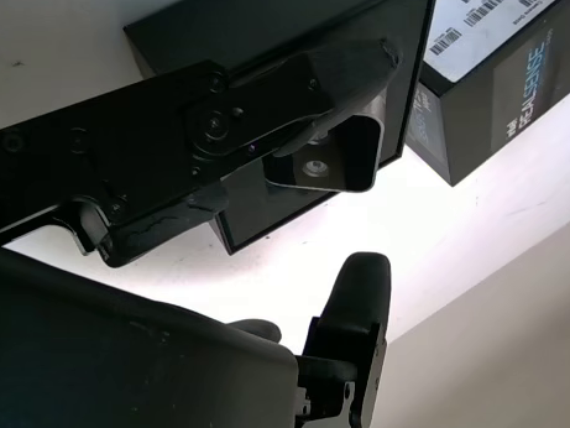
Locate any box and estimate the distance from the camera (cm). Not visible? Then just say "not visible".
<225, 15>, 14 centimetres

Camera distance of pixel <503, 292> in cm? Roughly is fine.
83

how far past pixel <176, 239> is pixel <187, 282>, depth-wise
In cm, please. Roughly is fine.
3

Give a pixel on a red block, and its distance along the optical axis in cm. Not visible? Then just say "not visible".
not visible

